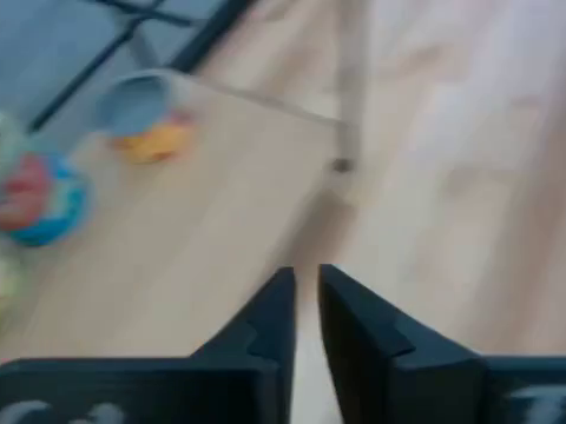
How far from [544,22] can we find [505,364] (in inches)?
17.16

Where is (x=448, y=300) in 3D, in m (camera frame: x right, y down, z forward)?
(0.111, 0.060, 0.259)

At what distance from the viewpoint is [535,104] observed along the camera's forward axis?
12.61 inches

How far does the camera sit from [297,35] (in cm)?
40.7

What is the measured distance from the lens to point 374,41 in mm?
385

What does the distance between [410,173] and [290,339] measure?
0.264 metres

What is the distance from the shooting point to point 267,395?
0.126 feet

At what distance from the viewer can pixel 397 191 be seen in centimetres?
30.3

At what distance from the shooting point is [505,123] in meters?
0.317

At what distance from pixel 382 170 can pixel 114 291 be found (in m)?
0.222

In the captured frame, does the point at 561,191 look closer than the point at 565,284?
No

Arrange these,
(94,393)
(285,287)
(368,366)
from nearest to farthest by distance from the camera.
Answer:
(94,393), (368,366), (285,287)

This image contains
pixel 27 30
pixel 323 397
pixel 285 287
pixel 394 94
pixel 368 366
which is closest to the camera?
pixel 368 366

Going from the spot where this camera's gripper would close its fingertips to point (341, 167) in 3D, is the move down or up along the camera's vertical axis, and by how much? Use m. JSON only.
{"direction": "up", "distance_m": 0.052}

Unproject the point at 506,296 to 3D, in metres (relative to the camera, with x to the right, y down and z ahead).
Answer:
(0.147, 0.056, 0.254)

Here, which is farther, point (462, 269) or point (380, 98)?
point (380, 98)

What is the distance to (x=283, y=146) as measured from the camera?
0.935 feet

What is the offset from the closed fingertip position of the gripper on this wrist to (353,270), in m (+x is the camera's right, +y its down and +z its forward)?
(0.045, 0.022, 0.170)

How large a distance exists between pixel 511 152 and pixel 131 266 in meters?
0.298

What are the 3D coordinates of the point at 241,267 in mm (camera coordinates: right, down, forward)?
(-27, 36, 246)

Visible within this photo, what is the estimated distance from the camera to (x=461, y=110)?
32.9cm

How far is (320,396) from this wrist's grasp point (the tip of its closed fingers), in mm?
167

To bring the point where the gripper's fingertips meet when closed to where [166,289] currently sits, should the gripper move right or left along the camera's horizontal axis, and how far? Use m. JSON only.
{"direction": "left", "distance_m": 0.082}

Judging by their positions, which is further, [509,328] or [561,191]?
[561,191]

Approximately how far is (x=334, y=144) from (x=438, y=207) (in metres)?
0.093

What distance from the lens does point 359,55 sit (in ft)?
1.244
